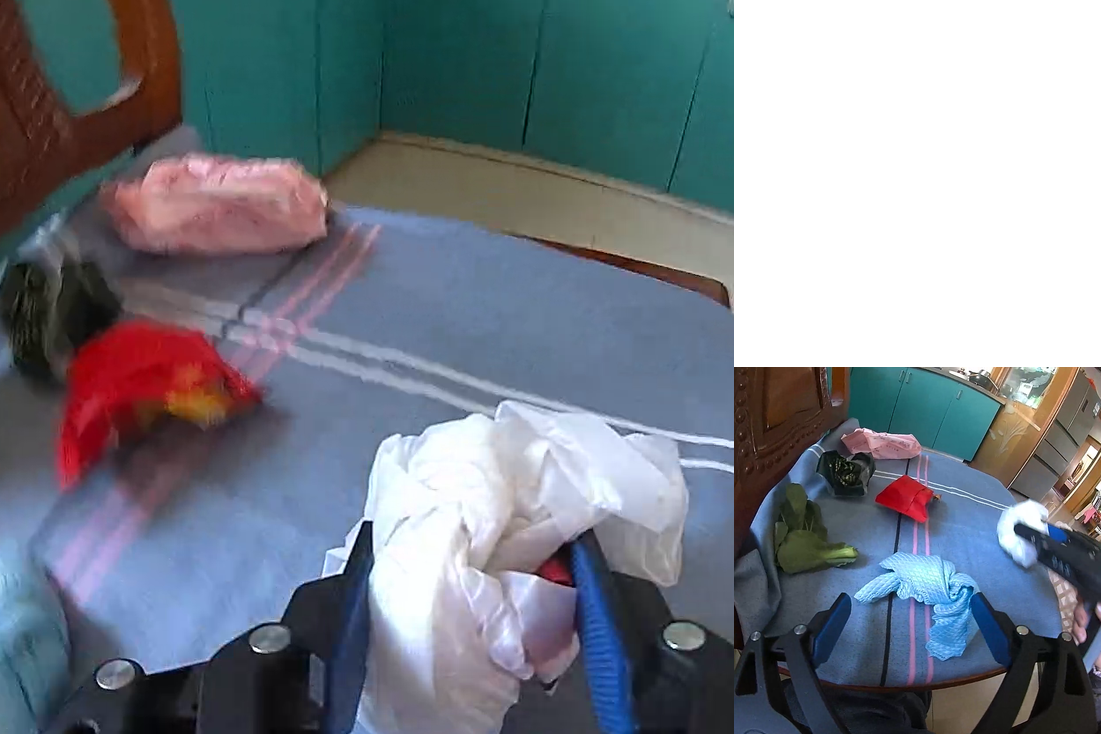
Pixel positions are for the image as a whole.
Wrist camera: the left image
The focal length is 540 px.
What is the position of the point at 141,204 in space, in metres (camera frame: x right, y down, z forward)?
(-0.128, -0.089, 0.273)

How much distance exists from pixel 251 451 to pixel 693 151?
1.435m

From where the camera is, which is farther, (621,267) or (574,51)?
(574,51)

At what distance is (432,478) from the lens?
105mm

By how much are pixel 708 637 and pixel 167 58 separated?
41.7 cm

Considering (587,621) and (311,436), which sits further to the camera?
(311,436)

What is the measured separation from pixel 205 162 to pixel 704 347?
0.306 m

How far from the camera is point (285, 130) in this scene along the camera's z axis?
107.6 centimetres

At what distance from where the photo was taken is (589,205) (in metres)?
1.272

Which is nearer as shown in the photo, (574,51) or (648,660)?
(648,660)

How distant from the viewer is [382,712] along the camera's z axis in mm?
91

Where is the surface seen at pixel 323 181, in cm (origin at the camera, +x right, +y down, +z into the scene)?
(-12.4, -47.1, 133.8)

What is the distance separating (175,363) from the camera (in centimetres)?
20.2

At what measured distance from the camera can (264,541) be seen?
0.178 meters

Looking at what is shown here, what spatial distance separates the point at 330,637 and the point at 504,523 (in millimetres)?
39

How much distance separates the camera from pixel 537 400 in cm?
21.4

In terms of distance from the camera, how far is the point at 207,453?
0.681ft

